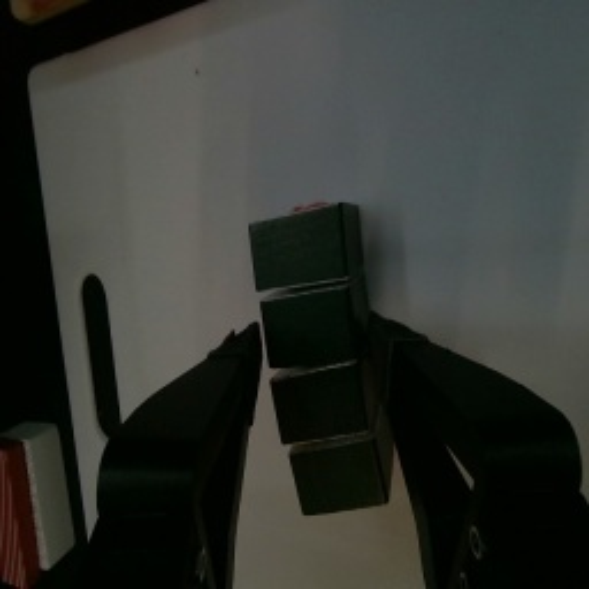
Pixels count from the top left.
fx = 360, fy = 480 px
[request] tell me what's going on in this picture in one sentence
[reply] a black two-finger gripper is positioned around a row of four dark blocks on a white board with a slot in it, in dim light.
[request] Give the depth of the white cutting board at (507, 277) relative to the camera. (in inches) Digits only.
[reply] 5.2
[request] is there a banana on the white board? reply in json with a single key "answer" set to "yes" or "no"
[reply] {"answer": "no"}
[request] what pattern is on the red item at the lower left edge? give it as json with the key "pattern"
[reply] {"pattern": "white stripes"}
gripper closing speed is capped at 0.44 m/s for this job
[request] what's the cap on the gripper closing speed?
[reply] 0.44 m/s
